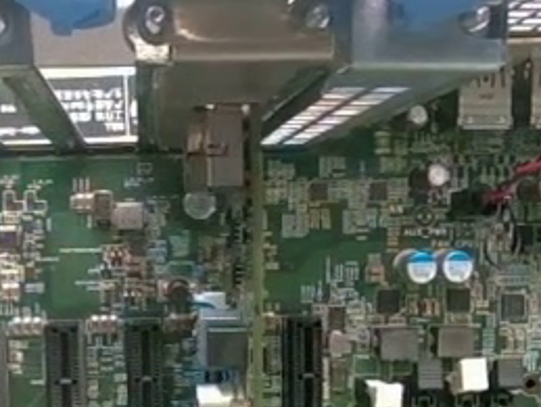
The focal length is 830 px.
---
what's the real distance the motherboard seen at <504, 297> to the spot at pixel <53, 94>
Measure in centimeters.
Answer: Around 14.1cm, point to point.
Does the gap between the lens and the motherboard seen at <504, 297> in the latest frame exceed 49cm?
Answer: No
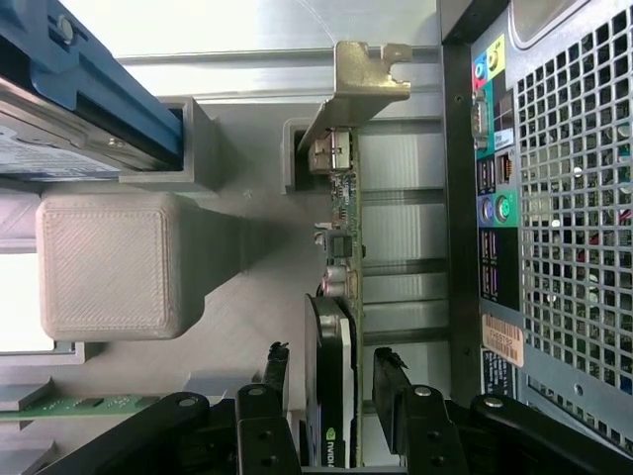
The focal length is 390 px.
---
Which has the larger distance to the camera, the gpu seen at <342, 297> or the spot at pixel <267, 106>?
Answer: The spot at pixel <267, 106> is further away.
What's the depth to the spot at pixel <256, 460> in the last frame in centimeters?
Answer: That's 7.2cm.
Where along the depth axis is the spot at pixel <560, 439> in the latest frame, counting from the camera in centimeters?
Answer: 8.1cm.
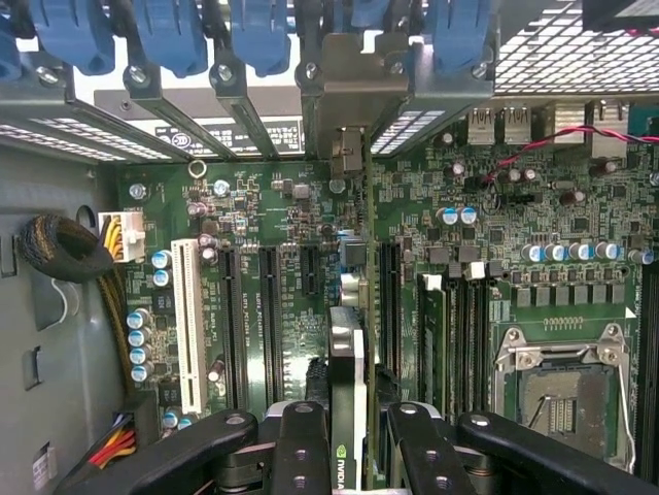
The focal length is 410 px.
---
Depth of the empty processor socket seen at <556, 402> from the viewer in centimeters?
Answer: 22.1cm or so.
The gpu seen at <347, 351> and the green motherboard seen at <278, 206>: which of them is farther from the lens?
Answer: It's the green motherboard.
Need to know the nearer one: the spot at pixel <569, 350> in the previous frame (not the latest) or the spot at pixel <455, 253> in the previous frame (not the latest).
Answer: The spot at pixel <569, 350> in the previous frame (not the latest) is in front.
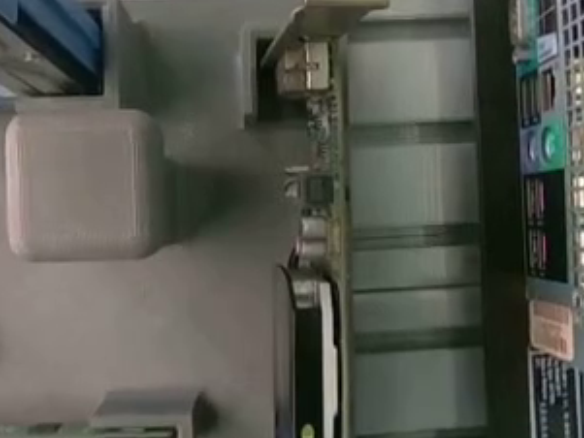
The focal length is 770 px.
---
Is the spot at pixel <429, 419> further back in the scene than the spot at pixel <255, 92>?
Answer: Yes
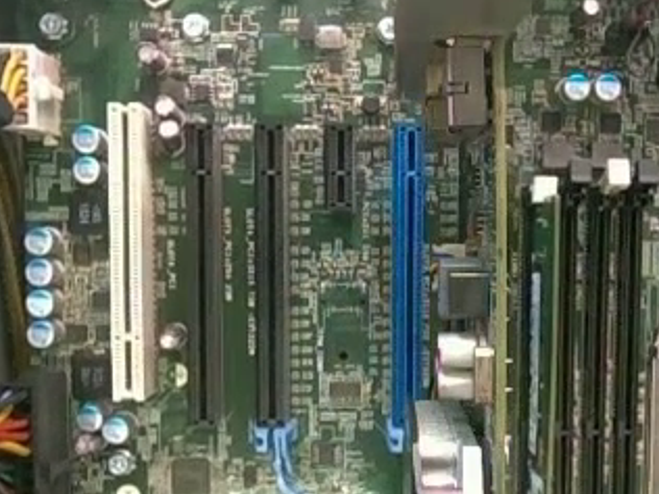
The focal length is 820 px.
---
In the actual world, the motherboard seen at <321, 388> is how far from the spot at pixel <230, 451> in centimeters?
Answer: Best guess: 3.4cm.
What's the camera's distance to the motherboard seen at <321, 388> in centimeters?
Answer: It's about 25.4cm away.
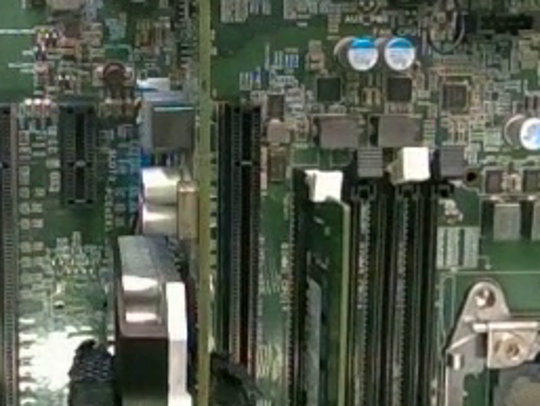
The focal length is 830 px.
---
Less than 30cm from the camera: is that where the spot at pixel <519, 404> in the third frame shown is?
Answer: Yes
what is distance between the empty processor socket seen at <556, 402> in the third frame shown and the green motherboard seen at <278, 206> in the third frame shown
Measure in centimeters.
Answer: Roughly 18.5cm in a straight line.
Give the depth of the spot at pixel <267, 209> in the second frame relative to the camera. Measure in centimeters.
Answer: 21.3cm, roughly.
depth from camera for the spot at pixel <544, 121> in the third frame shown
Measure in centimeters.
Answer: Close to 18.9cm.
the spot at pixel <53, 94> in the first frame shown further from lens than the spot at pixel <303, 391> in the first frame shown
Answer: No
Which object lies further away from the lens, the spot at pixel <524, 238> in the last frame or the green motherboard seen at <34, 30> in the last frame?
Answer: The farther one is the spot at pixel <524, 238> in the last frame.
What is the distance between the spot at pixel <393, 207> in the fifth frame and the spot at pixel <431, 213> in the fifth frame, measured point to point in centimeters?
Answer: About 1.2cm apart.
